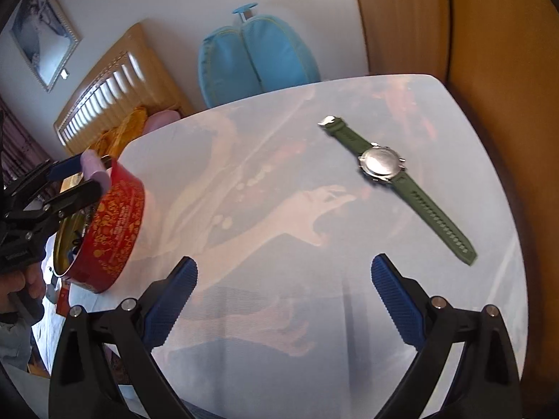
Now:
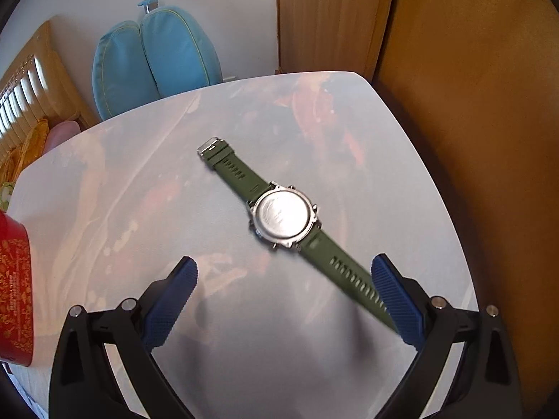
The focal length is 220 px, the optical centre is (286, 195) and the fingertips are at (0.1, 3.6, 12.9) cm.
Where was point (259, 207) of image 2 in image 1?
[365, 158]
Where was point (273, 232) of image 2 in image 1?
[374, 172]
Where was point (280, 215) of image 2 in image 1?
[379, 162]
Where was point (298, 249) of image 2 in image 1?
[390, 185]
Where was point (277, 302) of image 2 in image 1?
[374, 218]
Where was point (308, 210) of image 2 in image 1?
[398, 161]
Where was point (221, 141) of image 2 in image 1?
[337, 118]
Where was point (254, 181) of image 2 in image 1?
[362, 143]
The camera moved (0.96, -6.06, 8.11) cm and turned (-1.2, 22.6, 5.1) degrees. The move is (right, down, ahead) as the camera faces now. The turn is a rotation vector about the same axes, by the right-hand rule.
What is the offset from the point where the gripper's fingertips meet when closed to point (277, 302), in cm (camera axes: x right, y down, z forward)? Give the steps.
Match in image 1: (374, 218)
Lens distortion: too large to triangulate
Depth by eye ~ 13.9 cm
Right of the camera ~ -0.6 cm
Down from the camera ~ 7.4 cm
Offset = (right, down, depth) - fingertips = (-0.6, 7.4, 13.9) - (0.1, 3.6, 12.9) = (-0.7, 3.8, 1.0) cm
Between the fingers? no
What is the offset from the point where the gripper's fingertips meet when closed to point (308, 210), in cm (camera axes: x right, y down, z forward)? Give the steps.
Match in image 1: (398, 161)
Lens distortion: too large to triangulate
Depth by eye ~ 16.1 cm
Right of the camera = (x - centre x) * depth / focal length = (308 - 286) * 16.1 / 220 = 1.6 cm
Down from the camera = (y - centre y) * depth / focal length = (210 - 195) * 16.1 / 220 = 1.1 cm
Offset = (right, down, depth) - fingertips = (1.6, 1.1, 16.1) - (0.1, 3.6, 12.9) = (1.5, -2.5, 3.2) cm
Between the fingers? no
